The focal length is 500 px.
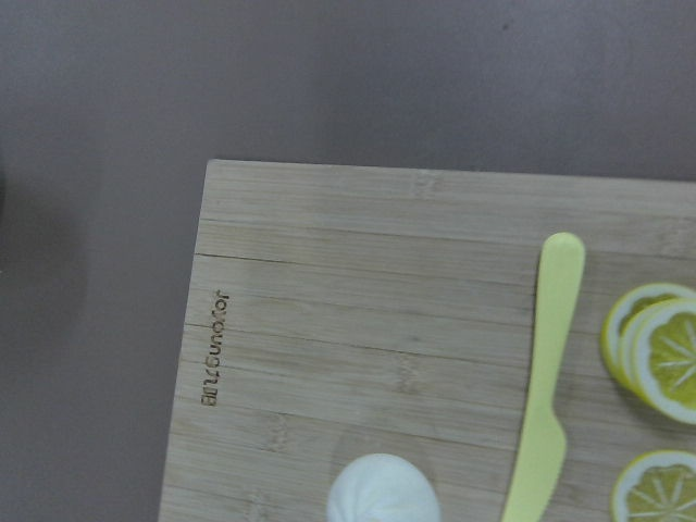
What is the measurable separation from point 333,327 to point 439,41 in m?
0.19

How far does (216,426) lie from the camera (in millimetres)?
310

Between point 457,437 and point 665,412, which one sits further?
point 457,437

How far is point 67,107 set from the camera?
372mm

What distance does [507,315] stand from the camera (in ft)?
0.93

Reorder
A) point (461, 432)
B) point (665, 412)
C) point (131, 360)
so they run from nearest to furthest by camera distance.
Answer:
point (665, 412), point (461, 432), point (131, 360)

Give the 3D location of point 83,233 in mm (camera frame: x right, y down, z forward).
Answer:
(-188, -19, 356)

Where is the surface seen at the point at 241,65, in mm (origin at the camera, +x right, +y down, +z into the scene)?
(-74, -134, 347)

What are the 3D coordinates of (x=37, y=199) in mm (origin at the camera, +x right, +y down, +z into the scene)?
(-228, -44, 368)

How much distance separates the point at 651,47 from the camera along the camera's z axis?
0.29 m

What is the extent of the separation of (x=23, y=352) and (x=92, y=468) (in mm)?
97

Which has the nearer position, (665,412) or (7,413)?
(665,412)

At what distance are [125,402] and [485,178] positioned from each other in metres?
0.27

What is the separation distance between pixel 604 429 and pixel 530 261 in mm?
96

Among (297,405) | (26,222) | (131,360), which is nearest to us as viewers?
(297,405)

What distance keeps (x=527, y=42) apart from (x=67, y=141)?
32.5 cm

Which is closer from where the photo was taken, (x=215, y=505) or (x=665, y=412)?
(x=665, y=412)

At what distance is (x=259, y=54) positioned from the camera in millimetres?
345

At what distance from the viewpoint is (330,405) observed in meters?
0.30

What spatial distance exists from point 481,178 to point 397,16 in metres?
0.12

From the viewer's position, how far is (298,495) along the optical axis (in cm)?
29.4

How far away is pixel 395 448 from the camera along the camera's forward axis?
0.29 meters

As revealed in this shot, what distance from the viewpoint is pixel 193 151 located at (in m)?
0.35
